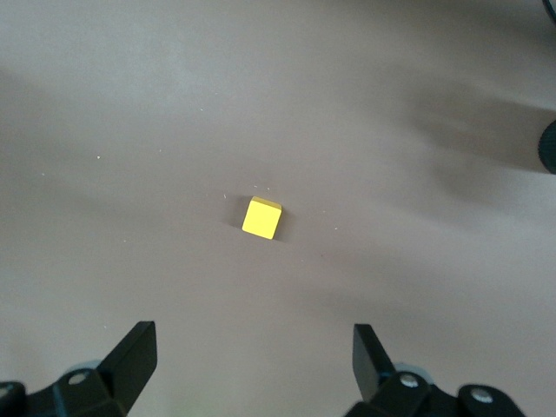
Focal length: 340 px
Depth estimate for the yellow block, please. Report lengths in inches. Round it.
Answer: 20 inches or so.
The yellow block — how wide is it in reality? Report lengths in inches. Round it.
Answer: About 2 inches across.
